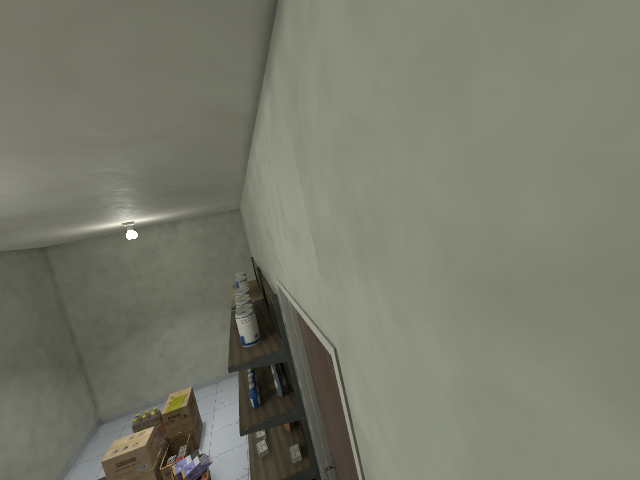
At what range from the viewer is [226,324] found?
168.44 inches

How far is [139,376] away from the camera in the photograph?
3944 millimetres

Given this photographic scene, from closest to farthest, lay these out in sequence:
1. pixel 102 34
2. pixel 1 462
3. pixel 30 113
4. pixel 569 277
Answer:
1. pixel 569 277
2. pixel 102 34
3. pixel 30 113
4. pixel 1 462

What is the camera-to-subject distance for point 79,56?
0.409 metres

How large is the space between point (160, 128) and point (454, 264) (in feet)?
2.659

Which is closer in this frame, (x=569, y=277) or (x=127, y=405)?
(x=569, y=277)

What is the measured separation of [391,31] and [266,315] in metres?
2.079

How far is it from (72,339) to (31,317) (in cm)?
73.9

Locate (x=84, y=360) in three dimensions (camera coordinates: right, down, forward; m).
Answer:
(-3.258, 1.667, 3.737)

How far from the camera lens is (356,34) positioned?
22.6 cm

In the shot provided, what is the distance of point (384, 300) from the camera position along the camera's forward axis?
0.292 meters

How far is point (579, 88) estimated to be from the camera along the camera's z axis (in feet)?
0.331

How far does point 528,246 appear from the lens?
0.435ft

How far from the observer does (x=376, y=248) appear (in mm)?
281

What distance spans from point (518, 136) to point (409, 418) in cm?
30.4

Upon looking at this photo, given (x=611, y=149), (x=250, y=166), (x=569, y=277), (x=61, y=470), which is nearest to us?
(x=611, y=149)

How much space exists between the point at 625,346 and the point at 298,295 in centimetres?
75.5

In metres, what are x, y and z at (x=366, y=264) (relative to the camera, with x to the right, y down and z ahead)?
(0.054, 0.028, 0.313)

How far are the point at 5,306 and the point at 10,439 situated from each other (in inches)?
50.05

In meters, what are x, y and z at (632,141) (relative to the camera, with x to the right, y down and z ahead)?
(0.106, -0.033, 0.091)

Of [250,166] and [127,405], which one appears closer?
[250,166]

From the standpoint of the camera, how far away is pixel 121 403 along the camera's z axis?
3890mm

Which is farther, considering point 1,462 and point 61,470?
point 61,470
